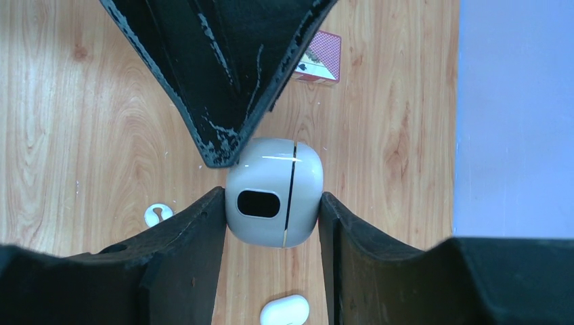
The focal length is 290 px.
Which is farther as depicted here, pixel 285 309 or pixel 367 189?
pixel 367 189

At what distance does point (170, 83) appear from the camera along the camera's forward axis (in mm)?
95

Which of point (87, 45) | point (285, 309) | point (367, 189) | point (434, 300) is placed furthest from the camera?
point (367, 189)

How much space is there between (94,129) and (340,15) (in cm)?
35.5

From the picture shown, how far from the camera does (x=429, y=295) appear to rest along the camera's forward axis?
4.0 cm

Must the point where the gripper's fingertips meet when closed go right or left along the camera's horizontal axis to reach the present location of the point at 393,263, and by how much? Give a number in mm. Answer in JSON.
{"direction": "right", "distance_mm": 23}

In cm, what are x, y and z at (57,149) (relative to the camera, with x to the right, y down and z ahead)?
(-21.7, -1.0, 27.6)

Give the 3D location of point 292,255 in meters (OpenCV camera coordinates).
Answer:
(0.011, 0.128, 0.391)

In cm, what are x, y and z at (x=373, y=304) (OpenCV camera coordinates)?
(1.8, 2.9, 5.9)

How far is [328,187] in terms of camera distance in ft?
1.367

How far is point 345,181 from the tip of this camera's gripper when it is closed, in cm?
29.7

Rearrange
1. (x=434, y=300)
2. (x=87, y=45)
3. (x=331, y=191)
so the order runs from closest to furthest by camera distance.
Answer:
(x=434, y=300)
(x=87, y=45)
(x=331, y=191)

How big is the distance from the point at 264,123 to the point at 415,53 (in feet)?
1.022

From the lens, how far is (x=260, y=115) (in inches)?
3.84

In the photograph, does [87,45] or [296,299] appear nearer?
[87,45]

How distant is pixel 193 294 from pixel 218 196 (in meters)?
0.052

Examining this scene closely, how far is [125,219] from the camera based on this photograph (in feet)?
0.992

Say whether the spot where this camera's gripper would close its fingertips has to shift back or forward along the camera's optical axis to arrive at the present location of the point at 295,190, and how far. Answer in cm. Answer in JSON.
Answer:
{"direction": "back", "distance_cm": 2.5}

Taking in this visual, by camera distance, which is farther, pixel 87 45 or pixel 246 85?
pixel 87 45

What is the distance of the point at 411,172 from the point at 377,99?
13.9cm

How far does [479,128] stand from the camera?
1.672 ft

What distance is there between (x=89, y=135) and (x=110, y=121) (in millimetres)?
23

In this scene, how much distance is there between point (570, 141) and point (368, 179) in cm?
27.9

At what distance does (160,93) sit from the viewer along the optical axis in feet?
1.036

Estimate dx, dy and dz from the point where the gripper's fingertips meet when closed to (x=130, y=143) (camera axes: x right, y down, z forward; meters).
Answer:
(-0.156, -0.036, 0.154)

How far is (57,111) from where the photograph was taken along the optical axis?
10.85 inches

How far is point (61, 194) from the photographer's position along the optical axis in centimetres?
27.7
